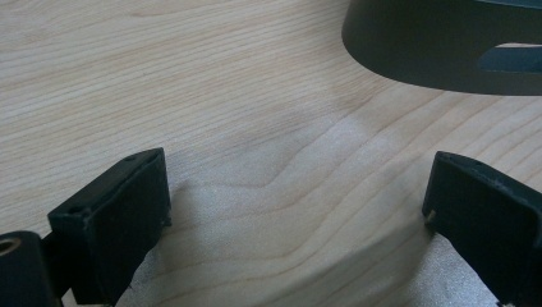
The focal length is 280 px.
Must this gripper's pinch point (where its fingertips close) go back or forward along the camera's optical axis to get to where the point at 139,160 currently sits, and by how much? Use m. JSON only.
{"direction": "back", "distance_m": 0.028}

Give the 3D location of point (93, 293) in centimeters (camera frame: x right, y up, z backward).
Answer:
(-4.3, -3.4, -6.7)

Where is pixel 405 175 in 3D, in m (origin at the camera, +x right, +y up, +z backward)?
(0.068, -0.011, -0.139)

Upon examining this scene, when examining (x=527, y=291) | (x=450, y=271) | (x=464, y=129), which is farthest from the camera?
(x=464, y=129)

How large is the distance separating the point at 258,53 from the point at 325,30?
4.7cm

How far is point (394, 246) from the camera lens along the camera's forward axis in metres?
0.125

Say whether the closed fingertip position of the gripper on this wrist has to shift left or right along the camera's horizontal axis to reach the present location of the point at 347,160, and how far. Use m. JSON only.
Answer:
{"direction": "right", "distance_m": 0.029}

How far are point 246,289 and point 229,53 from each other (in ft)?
0.420

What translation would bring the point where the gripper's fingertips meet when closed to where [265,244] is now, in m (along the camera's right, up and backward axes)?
(-0.012, -0.033, -0.010)

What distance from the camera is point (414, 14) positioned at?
0.130 metres

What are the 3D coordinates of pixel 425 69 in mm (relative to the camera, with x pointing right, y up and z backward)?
(85, 46, -152)

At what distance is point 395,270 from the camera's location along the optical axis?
0.399 ft

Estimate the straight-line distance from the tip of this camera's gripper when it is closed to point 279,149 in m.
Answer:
0.031

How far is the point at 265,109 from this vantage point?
15.1 cm

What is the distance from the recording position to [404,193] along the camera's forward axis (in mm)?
135

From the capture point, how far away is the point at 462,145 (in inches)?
5.80

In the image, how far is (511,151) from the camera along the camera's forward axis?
0.481 ft

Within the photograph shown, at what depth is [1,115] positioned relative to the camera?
0.143 metres

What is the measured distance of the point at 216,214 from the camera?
0.128 m

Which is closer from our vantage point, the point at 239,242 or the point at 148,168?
the point at 148,168

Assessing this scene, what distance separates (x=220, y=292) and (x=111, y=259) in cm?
5.9

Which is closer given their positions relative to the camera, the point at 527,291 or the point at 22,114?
the point at 527,291

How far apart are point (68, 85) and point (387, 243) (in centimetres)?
18.5

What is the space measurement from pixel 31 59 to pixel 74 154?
7.1 centimetres

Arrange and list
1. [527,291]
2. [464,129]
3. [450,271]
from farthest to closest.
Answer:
[464,129], [450,271], [527,291]

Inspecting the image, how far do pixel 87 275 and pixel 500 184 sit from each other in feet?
0.355
